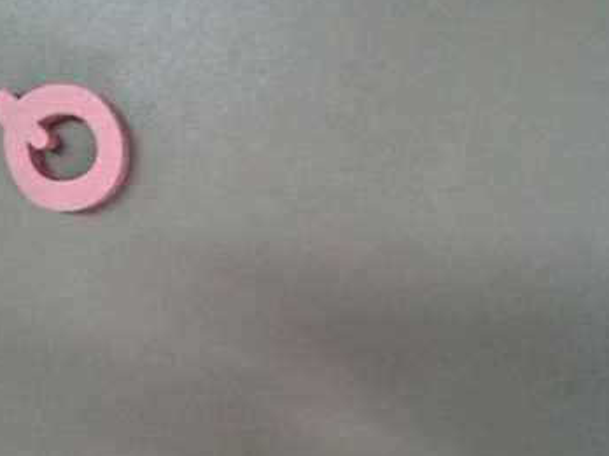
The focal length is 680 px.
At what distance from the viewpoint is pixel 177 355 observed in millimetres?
188

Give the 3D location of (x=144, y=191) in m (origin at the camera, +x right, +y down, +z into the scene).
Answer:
(-0.044, -0.010, 0.183)

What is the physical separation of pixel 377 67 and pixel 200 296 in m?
0.076

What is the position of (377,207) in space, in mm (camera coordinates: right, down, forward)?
(19, -5, 183)

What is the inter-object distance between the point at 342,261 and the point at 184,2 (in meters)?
0.078

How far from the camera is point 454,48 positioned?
178mm

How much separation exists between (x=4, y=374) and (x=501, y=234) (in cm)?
14.5

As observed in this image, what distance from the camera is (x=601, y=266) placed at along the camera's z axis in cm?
18.3

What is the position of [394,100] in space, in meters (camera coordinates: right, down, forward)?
(0.022, -0.032, 0.180)

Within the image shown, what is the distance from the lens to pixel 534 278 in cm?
18.4

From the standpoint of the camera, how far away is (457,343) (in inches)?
7.31

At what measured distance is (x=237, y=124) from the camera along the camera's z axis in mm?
181

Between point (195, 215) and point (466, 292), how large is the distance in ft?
0.248

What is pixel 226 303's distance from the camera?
0.609 feet

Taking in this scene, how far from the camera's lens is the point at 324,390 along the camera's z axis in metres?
0.188

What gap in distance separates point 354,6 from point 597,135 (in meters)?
0.069

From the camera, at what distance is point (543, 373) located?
0.610 feet

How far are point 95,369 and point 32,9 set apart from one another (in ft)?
0.325
